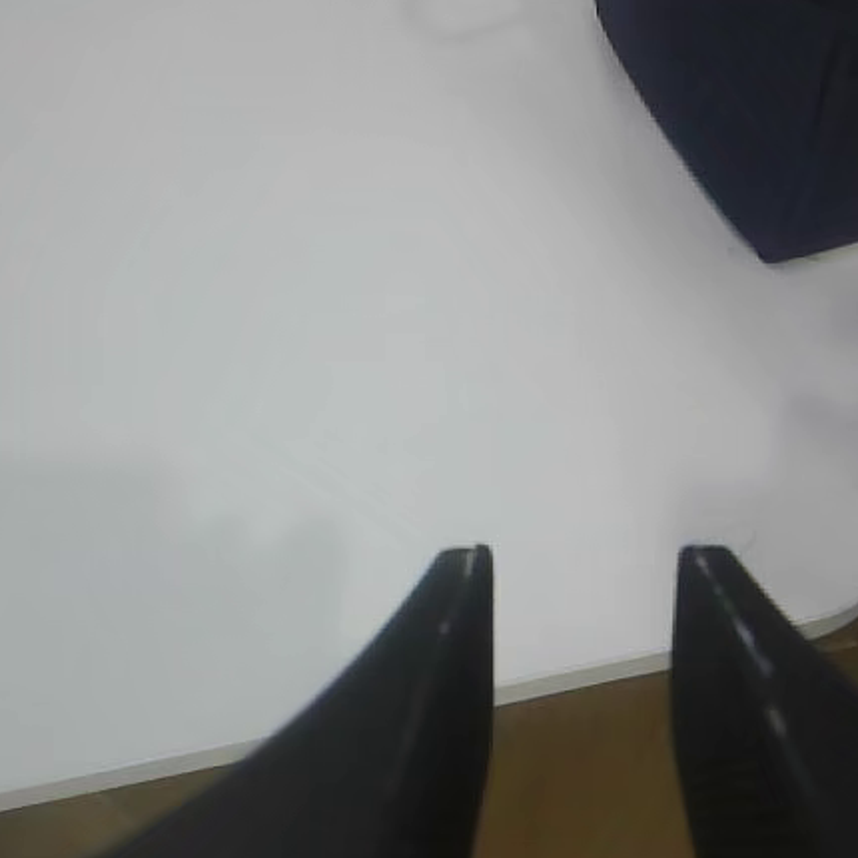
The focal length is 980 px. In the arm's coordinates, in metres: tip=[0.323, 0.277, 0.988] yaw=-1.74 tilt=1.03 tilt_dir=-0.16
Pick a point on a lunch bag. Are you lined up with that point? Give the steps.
Lunch bag: at (825, 74)
Spot straight below the gripper: below the image
Offset right in the image ≈ 0.092 m
Offset up in the image ≈ 0.268 m
Image right, in the arm's axes = (cos(yaw), sin(yaw)) = (cos(-1.74), sin(-1.74)) = (-0.168, -0.986)
Image up, in the arm's axes = (-sin(yaw), cos(yaw)) = (0.986, -0.168)
Move = offset right × image right + offset up × image up = 0.092 × (-0.168, -0.986) + 0.268 × (0.986, -0.168) = (0.249, -0.136) m
Goal = tip + move = (0.323, 0.277) + (0.249, -0.136) = (0.572, 0.141) m
Distance to move = √(0.249² + (-0.136)²) = 0.284 m
Lined up (within 0.02 m)? 0.284 ≥ 0.02, so no
